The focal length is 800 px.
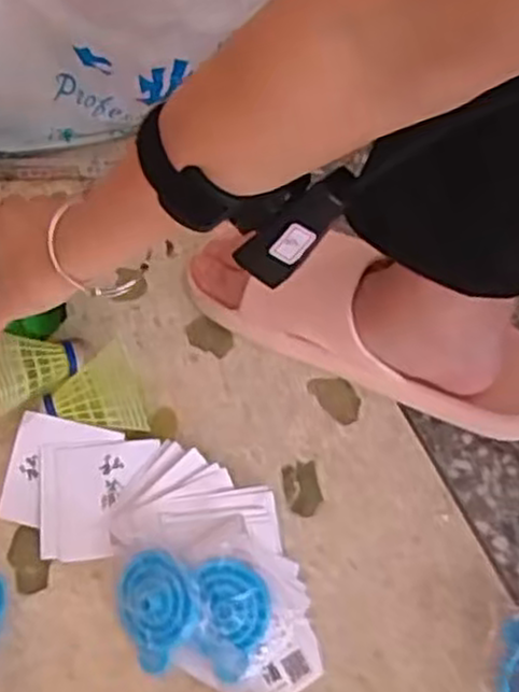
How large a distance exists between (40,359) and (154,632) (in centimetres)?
18.3

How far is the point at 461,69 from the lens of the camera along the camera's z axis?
29.2 centimetres

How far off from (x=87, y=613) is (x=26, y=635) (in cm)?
3.8

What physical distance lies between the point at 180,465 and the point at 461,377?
0.659 ft

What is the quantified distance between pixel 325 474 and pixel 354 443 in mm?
30

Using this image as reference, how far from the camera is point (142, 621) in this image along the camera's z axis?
50.4cm

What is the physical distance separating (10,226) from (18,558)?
0.690 ft

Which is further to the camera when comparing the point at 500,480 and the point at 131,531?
the point at 500,480

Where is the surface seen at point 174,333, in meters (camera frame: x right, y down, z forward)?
(-0.064, -0.011, 0.601)

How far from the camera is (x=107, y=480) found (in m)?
0.541

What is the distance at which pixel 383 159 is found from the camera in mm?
376

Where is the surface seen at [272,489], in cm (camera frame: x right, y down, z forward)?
(0.7, 9.3, 56.7)

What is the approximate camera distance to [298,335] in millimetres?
578

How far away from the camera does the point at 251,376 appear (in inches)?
23.66

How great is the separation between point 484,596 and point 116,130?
43.2 cm

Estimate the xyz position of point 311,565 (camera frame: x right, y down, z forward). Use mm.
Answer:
(31, 138, 555)

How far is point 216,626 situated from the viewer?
0.507 meters

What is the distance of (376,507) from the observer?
574 millimetres

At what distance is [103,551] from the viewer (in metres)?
0.533
